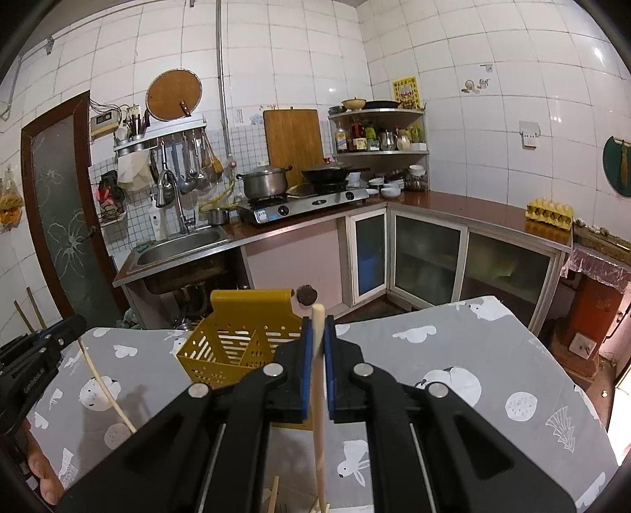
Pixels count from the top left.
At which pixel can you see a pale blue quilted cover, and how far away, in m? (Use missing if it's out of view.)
missing
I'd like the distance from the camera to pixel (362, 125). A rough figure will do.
~1.7 m
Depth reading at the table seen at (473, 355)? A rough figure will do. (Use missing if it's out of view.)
~0.3 m
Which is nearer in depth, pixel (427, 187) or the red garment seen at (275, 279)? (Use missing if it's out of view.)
missing
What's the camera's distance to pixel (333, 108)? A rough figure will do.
~1.6 m
